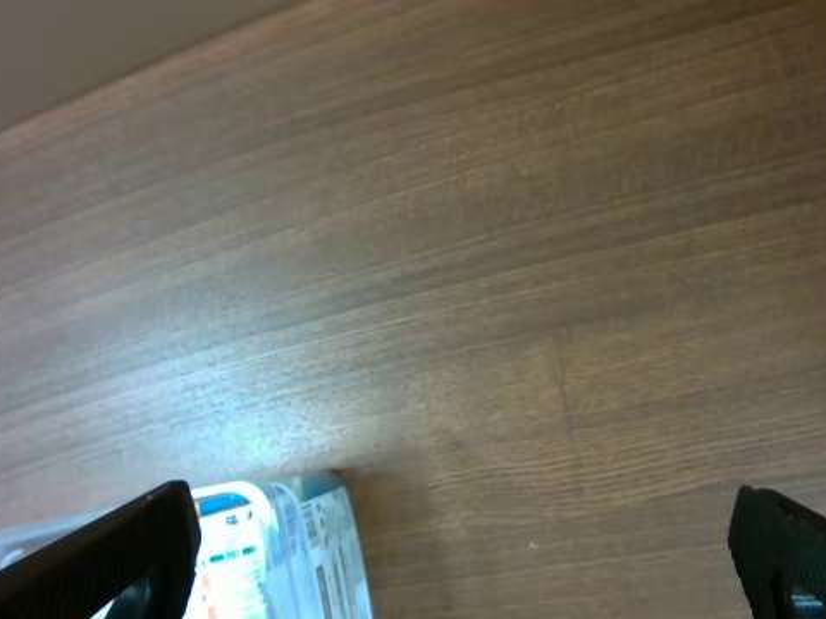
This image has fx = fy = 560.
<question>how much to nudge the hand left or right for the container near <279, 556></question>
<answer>left: 9.8 cm</answer>
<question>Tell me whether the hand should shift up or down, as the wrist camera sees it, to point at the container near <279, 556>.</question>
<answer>down</answer>
